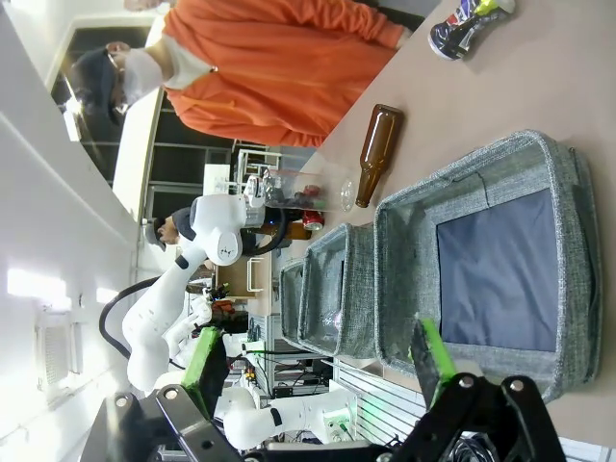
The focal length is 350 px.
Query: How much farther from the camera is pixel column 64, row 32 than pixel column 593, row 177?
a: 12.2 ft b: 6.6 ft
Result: a
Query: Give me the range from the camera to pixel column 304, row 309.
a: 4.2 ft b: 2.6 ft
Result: b
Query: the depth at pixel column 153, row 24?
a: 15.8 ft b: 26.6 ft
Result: a
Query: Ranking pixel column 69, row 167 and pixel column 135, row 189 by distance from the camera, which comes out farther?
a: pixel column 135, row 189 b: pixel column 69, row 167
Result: a
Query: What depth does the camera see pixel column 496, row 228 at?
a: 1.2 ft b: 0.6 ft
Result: a
